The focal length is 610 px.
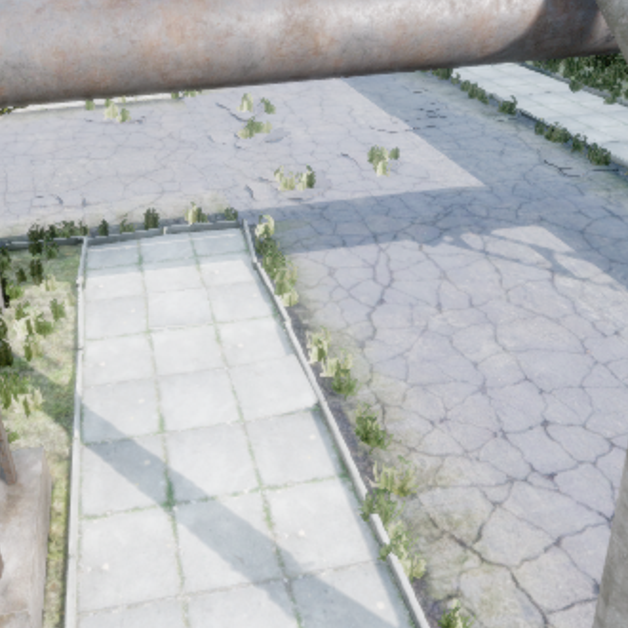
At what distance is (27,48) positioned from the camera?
8.98ft

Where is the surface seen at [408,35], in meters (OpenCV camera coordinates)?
(0.52, -1.57, 3.36)

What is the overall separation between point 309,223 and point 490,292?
353 cm

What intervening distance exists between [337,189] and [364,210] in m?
1.09

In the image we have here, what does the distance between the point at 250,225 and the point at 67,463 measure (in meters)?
6.17

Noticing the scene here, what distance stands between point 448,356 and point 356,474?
104 inches

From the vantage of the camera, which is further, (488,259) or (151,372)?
(488,259)

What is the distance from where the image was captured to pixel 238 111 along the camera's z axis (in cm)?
1734

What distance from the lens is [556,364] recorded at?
923 cm

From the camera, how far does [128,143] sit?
598 inches

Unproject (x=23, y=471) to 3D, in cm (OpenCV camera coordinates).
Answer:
(-305, 163, 625)

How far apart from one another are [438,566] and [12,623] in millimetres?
3967

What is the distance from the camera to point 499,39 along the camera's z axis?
3560 mm

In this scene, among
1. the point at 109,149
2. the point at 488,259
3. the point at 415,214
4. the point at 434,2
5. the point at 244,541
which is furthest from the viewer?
the point at 109,149

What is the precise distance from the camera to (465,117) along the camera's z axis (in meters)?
17.5

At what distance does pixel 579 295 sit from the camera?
34.8 feet

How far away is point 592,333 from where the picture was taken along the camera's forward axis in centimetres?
983

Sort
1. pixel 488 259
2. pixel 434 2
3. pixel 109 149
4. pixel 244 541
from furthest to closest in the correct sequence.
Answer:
1. pixel 109 149
2. pixel 488 259
3. pixel 244 541
4. pixel 434 2

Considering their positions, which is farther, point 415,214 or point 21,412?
point 415,214

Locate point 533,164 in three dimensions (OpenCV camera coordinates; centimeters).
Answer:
(492, -355, 1483)

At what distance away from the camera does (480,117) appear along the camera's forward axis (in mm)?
17473

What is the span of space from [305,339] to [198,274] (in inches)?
94.8

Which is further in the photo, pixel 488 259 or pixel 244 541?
pixel 488 259
